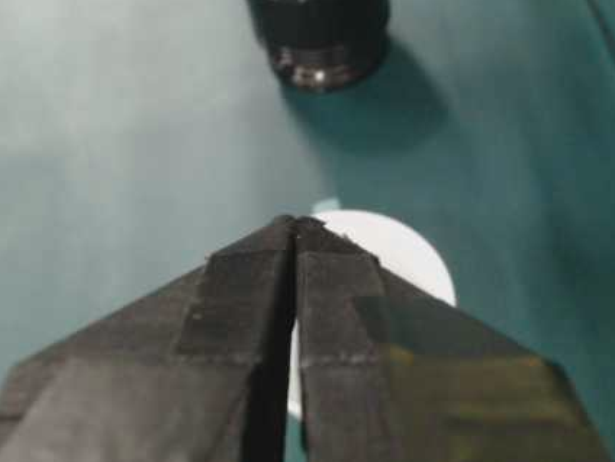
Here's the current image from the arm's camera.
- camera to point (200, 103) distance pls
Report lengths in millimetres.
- 481 millimetres
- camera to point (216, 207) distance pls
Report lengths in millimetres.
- 439 millimetres
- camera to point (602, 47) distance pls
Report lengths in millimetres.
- 457 millimetres
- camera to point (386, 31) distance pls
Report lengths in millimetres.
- 468 millimetres
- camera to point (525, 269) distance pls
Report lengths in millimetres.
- 389 millimetres
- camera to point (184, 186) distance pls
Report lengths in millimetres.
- 450 millimetres
